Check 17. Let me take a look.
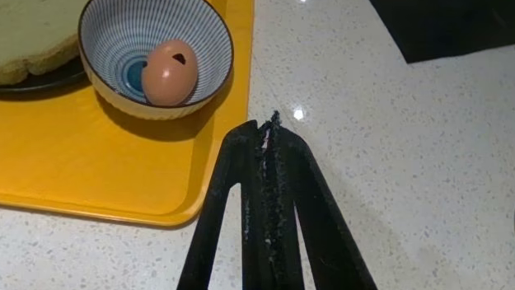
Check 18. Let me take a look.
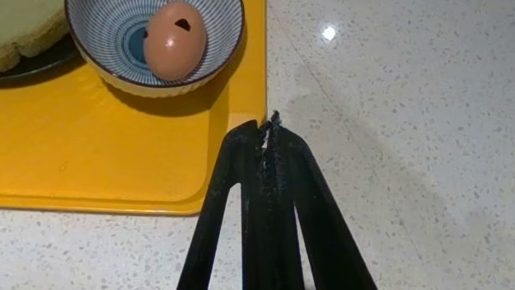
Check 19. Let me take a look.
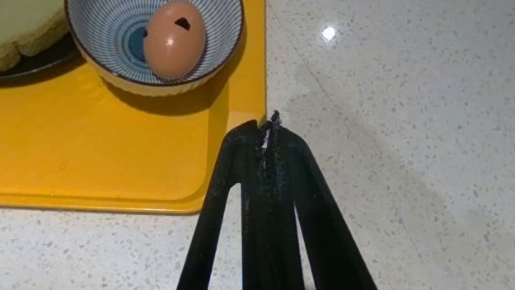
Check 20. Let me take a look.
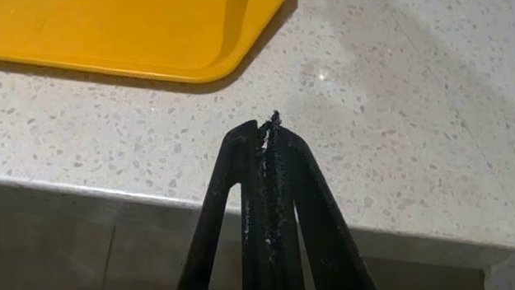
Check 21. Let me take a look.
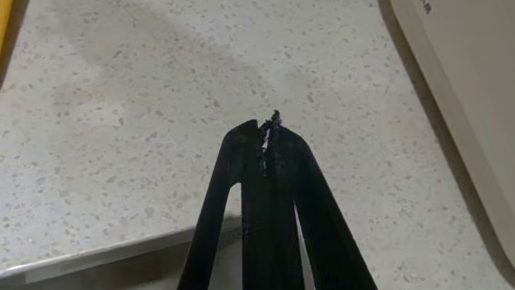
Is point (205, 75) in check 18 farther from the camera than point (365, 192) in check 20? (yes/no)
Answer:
yes
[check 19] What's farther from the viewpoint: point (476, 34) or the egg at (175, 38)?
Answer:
point (476, 34)
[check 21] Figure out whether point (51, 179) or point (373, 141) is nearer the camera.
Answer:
point (51, 179)
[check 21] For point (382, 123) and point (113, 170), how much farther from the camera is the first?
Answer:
around 0.060 m
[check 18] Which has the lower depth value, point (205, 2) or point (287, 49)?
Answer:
point (205, 2)
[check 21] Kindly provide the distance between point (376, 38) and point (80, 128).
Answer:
around 0.207 m
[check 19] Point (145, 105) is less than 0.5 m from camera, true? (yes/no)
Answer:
yes
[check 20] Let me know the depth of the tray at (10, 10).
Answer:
around 0.284 m
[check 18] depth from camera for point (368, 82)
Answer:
around 0.429 m
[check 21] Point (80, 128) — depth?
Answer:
around 0.294 m
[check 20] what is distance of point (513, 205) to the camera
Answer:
around 0.287 m
